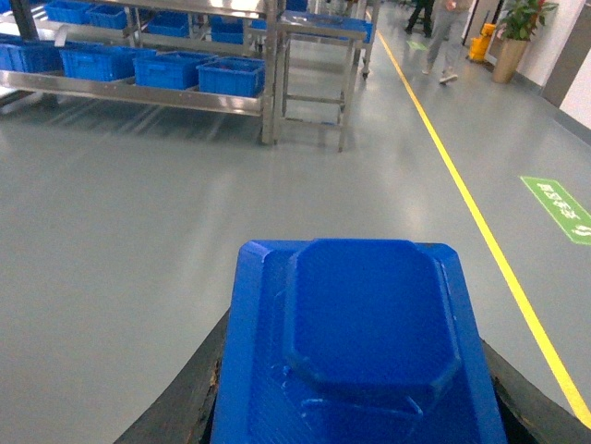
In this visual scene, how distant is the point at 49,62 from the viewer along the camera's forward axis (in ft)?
7.554

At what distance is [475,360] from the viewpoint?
0.069 m

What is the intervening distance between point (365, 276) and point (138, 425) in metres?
0.046

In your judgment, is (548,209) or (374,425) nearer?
(374,425)

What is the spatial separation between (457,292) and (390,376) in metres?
0.023

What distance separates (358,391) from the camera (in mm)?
60

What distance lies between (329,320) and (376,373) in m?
0.011

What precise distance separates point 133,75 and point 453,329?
113.83 inches

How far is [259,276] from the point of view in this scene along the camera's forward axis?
7.2cm

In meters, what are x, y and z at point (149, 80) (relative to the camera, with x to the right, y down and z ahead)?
(-0.940, -0.917, 2.267)

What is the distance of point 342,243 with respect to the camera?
0.074 m

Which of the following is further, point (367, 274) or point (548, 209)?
point (548, 209)

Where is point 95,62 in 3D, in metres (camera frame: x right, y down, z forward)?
(-1.252, -1.013, 2.240)

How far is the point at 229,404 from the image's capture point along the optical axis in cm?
6.2

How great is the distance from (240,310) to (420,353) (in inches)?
1.30

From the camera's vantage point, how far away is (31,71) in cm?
222.6

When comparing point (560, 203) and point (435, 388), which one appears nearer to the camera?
point (435, 388)

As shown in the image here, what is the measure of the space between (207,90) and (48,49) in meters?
1.007

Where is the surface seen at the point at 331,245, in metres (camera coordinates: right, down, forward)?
(0.006, 0.003, 0.073)

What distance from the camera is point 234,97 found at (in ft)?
7.361

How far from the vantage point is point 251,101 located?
225.7 centimetres
